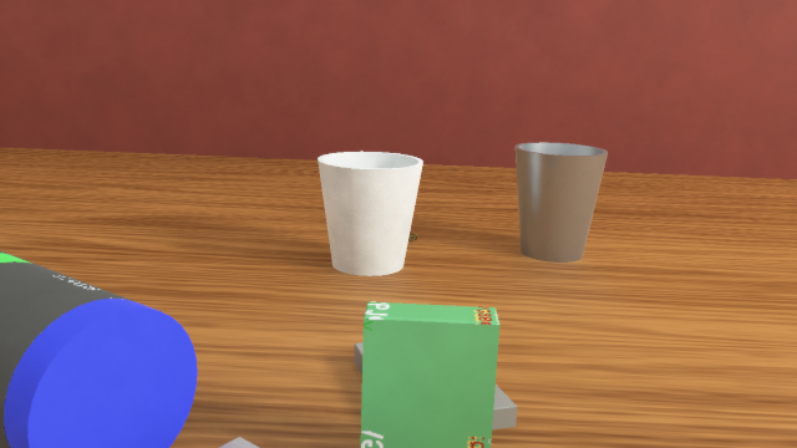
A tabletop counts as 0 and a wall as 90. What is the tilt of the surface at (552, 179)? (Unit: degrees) 83
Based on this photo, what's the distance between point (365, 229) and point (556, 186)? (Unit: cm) 14.8
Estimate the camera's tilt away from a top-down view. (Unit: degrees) 75
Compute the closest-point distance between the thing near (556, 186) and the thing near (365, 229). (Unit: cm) 8.0
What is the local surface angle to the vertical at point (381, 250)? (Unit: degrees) 8
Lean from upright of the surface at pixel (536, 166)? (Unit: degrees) 7
